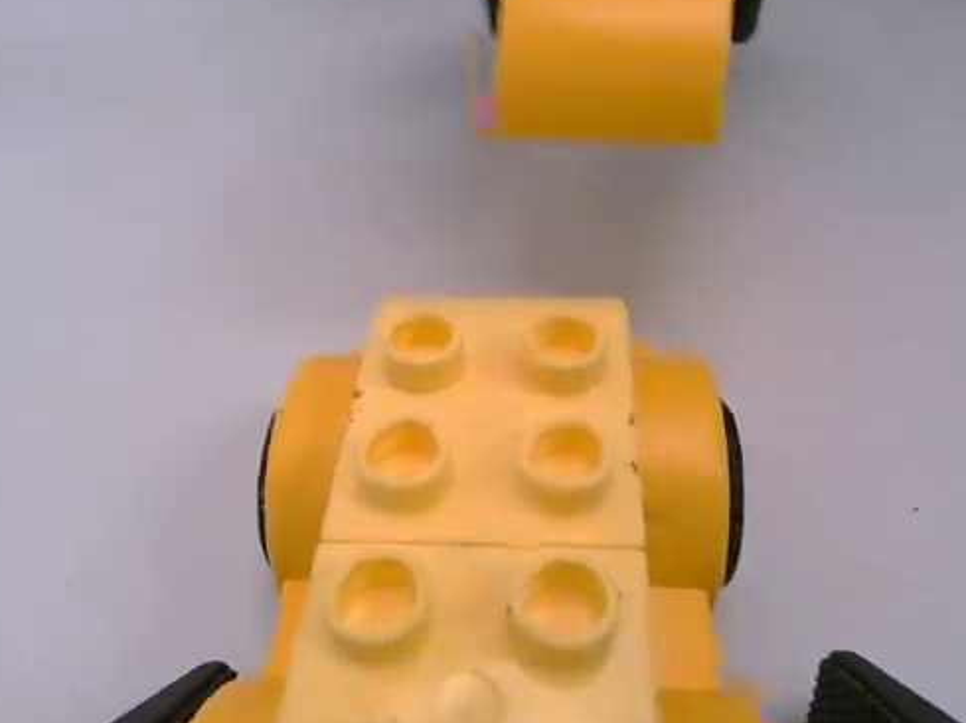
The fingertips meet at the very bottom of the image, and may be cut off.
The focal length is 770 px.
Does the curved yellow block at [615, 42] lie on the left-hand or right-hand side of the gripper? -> Right
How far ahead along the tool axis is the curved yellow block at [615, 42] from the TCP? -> 2 inches
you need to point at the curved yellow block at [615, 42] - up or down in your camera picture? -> Up
